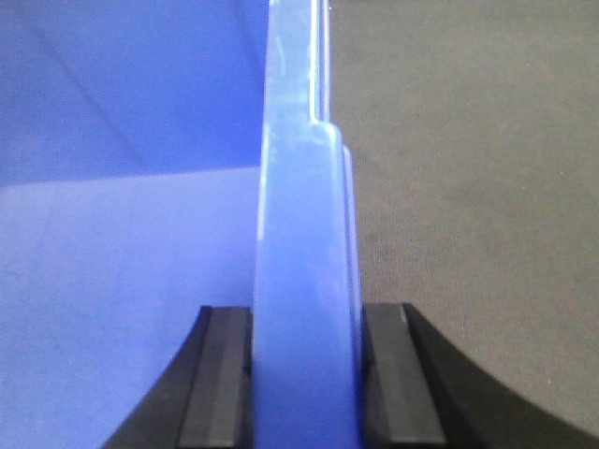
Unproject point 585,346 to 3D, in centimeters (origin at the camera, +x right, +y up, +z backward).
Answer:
(24.9, -11.9, -40.4)

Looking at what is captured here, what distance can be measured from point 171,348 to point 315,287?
204 millimetres

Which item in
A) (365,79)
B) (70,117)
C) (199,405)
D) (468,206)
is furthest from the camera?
(365,79)

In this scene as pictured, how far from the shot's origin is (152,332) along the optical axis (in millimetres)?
286

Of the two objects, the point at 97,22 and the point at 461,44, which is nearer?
the point at 97,22

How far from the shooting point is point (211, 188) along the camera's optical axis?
330 mm

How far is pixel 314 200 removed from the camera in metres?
0.113

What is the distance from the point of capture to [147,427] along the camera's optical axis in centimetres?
7.2

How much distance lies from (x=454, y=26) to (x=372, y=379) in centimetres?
74.2

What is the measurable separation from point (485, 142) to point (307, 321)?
1.737 ft

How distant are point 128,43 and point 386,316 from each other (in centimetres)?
20.6

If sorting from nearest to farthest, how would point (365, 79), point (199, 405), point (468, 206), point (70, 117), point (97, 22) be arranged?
point (199, 405)
point (97, 22)
point (70, 117)
point (468, 206)
point (365, 79)

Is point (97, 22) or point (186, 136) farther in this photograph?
point (186, 136)

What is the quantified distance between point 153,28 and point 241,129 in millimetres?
85

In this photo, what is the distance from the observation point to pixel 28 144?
308 millimetres

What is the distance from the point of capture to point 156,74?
0.259 metres

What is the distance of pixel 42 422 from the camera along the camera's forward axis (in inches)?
10.53

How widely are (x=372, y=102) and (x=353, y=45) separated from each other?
0.138 m

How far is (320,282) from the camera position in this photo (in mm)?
104

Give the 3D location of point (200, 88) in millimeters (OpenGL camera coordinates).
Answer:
(-56, 70, -268)

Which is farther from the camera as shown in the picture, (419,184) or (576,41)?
(576,41)

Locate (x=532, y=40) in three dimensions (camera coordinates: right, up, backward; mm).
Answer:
(343, 248, -684)

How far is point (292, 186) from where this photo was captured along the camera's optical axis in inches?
4.51
